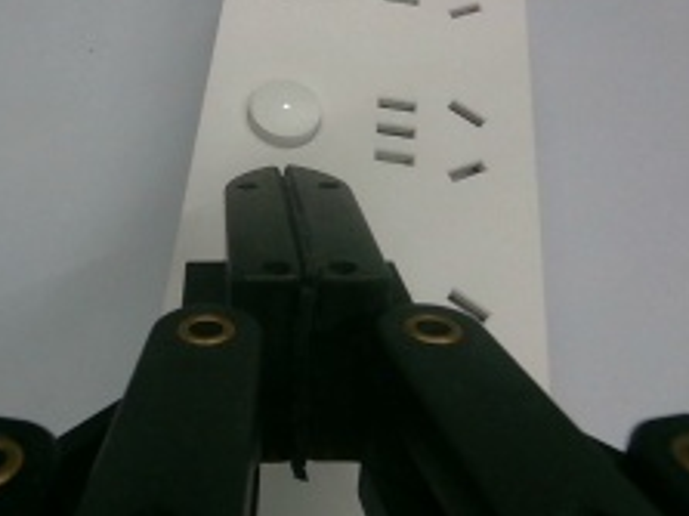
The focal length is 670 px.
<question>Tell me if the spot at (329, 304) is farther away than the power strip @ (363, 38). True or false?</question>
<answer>False.</answer>
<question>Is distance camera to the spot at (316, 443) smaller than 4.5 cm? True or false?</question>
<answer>False.</answer>
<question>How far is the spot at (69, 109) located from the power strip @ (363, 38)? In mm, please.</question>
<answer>I get 74 mm.</answer>
